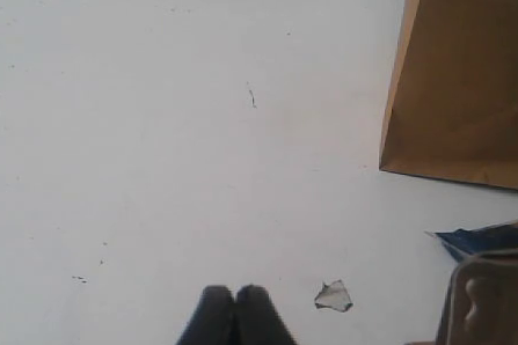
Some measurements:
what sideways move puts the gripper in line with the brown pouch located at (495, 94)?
right by 0.169 metres
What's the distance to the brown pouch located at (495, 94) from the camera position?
approx. 0.366 metres
